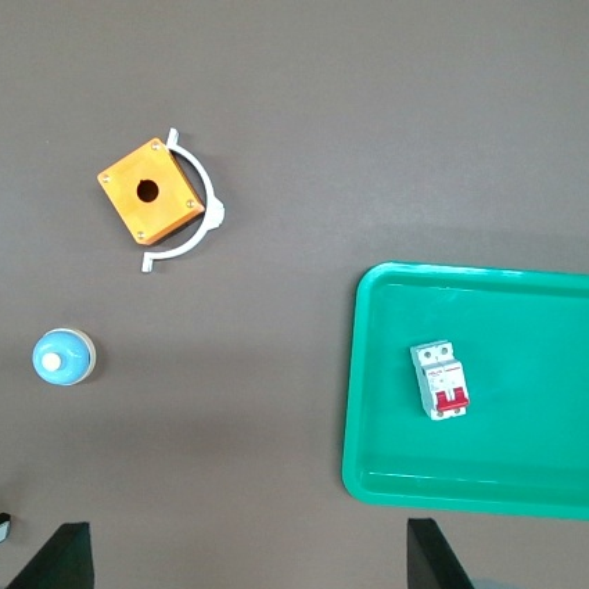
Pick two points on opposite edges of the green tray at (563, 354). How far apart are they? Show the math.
Actual size ≈ 26.0 cm
Opposite edges: (500, 512), (517, 270)
Size in pixels = sqrt((517 - 500)^2 + (512 - 270)^2) = 243 px
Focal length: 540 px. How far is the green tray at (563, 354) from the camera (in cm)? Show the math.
Depth = focal length * actual size / size in pixels = 540 * 26.0 / 243 = 57.8 cm
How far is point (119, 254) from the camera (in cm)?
58.5
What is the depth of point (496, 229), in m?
0.567
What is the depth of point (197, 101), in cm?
56.3
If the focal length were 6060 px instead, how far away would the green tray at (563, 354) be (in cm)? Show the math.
Depth = focal length * actual size / size in pixels = 6060 * 26.0 / 243 = 648.4 cm
